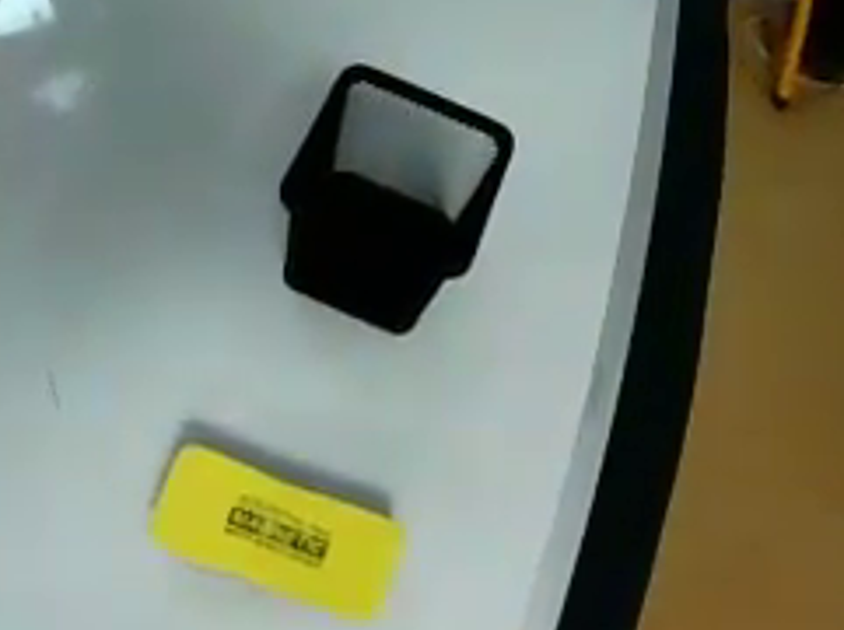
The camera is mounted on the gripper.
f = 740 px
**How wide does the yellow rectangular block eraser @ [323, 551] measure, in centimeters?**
4.6 cm.

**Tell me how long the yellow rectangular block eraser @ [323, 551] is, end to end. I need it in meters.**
0.107 m.

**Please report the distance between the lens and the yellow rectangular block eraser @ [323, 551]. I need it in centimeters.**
31.8 cm.

